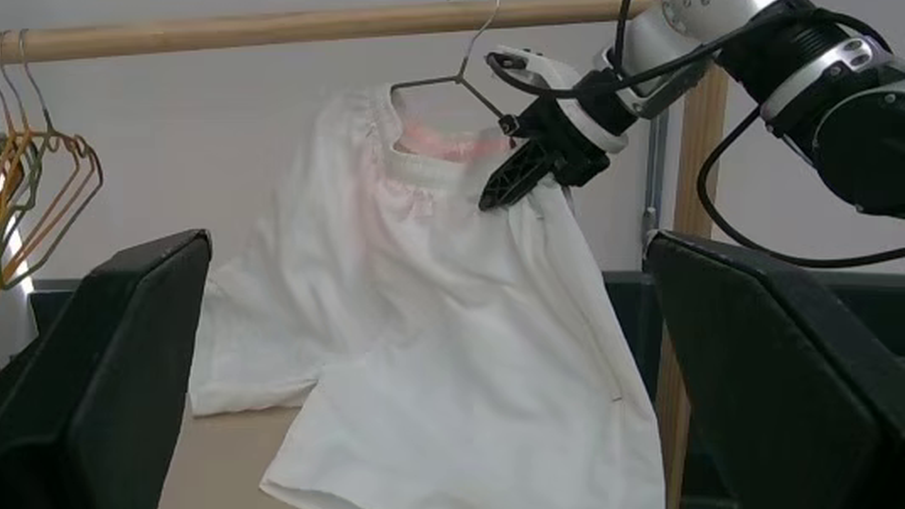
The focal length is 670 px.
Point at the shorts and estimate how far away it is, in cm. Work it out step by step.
Pixel: (417, 317)
Edges: (245, 245), (661, 468)
Apparent size = sqrt((661 - 245)**2 + (468 - 245)**2) = 472 px
Actual size ~ 38.2 cm
Distance from the camera = focal length * actual size / apparent size = 670 * 38.2 / 472 = 54.2 cm
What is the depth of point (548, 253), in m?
0.517
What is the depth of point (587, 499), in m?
0.443
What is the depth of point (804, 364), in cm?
6.9
